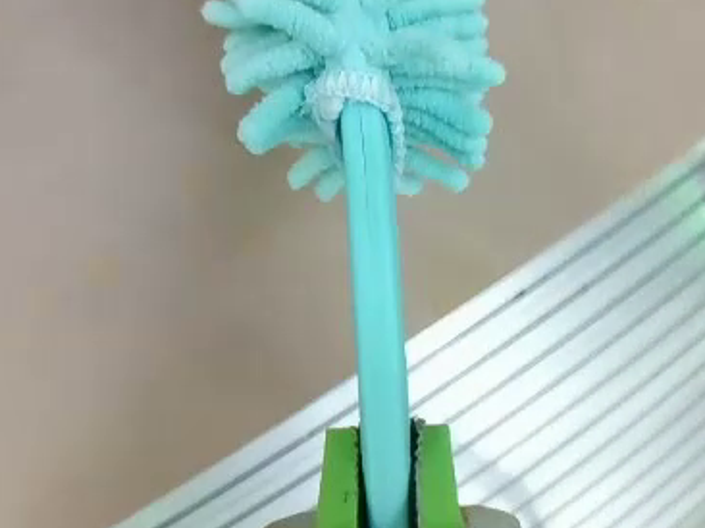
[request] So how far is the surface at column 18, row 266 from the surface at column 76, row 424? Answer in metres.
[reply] Approximately 0.097 m.
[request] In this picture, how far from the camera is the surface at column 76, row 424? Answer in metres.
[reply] It's about 0.375 m away.
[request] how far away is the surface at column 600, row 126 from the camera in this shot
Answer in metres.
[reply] Looks like 0.428 m.
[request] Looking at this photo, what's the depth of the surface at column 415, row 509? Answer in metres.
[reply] The depth is 0.129 m.
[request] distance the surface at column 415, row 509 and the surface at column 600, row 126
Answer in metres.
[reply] roughly 0.360 m
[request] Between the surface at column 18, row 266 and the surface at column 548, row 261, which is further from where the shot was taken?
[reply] The surface at column 548, row 261 is farther.
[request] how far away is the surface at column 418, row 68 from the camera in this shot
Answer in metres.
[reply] Depth: 0.151 m.
